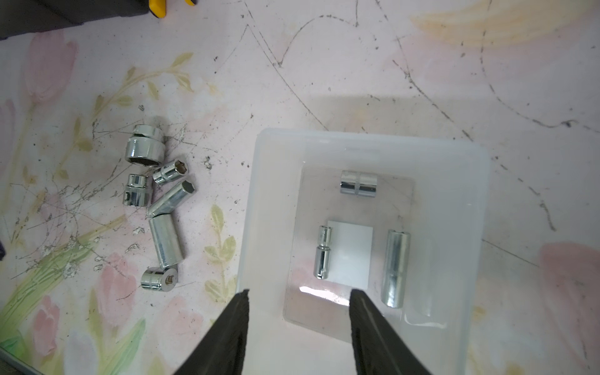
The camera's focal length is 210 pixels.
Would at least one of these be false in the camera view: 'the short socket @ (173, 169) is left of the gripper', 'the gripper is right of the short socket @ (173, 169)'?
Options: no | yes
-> no
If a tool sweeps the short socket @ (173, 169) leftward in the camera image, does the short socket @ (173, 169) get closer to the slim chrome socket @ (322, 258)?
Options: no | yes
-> no
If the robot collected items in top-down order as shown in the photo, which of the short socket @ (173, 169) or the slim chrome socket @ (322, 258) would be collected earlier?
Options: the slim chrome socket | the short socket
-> the short socket
